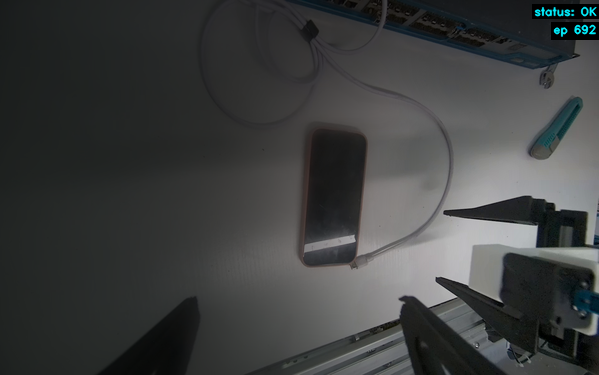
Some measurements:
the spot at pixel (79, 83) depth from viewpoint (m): 0.169
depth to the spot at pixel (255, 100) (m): 0.214
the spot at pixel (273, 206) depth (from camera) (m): 0.230
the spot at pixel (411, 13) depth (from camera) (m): 0.234
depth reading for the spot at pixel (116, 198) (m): 0.185
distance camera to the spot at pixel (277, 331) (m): 0.245
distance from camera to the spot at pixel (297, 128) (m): 0.231
